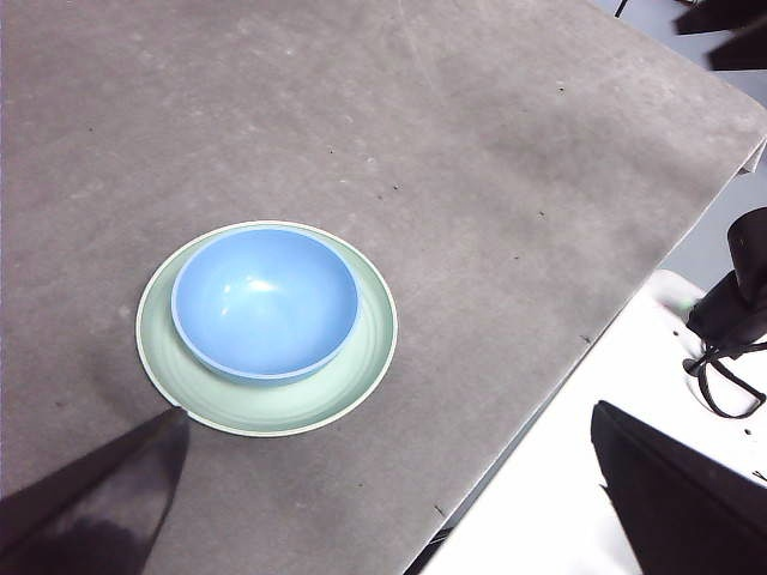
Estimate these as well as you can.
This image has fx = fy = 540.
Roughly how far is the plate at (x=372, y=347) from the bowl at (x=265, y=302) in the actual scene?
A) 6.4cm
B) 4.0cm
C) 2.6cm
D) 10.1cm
D) 10.1cm
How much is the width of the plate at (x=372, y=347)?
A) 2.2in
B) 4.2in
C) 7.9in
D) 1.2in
C) 7.9in
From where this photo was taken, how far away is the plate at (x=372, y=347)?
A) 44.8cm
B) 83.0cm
A) 44.8cm
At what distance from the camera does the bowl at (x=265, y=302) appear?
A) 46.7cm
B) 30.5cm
A) 46.7cm
